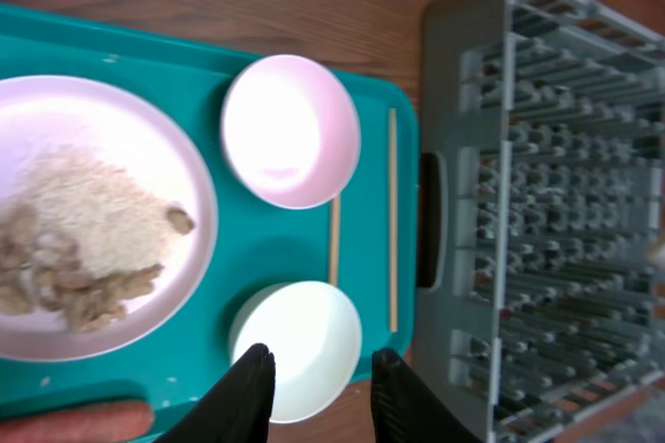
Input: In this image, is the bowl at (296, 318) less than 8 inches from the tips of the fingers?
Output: no
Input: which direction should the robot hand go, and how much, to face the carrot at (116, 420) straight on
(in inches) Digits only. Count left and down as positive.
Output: [5.8, 7.0]
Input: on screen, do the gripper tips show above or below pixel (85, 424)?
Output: above
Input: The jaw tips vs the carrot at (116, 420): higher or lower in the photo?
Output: higher
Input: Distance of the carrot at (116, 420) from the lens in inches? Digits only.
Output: 11.1
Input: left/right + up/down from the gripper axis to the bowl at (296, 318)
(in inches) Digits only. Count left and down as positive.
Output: [1.0, 6.6]
